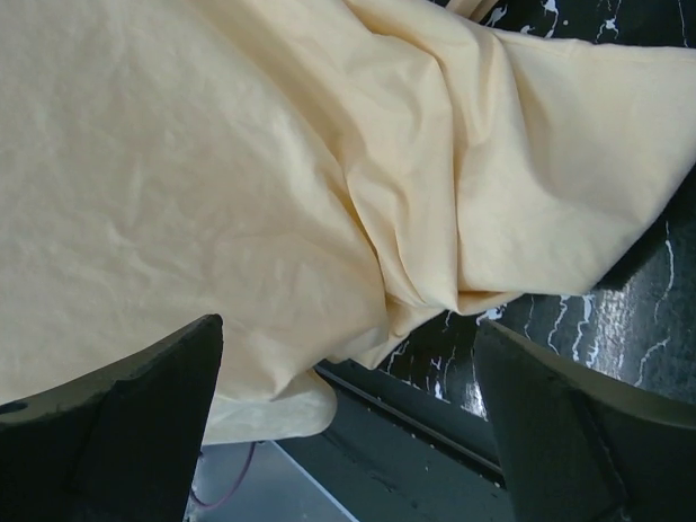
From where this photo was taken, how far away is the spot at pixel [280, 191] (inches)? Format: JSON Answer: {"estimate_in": 12.9}
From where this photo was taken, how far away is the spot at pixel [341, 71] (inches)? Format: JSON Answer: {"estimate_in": 12.3}
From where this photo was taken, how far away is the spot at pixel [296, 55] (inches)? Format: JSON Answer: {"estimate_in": 12.7}
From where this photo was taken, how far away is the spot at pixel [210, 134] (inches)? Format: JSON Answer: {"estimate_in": 12.0}
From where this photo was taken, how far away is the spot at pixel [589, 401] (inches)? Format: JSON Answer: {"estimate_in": 3.0}
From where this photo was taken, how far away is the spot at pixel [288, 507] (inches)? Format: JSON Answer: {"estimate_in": 22.5}
